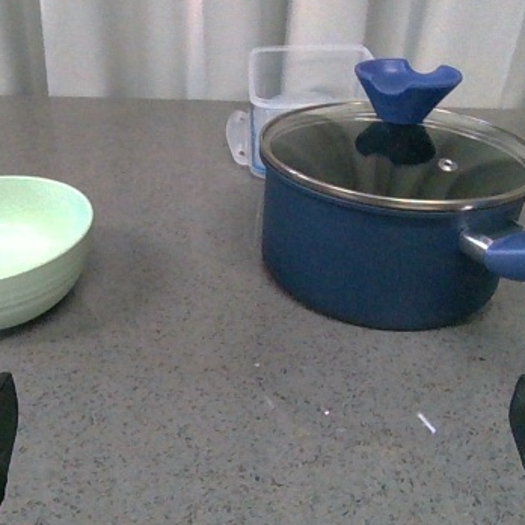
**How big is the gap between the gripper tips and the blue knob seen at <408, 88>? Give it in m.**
0.286

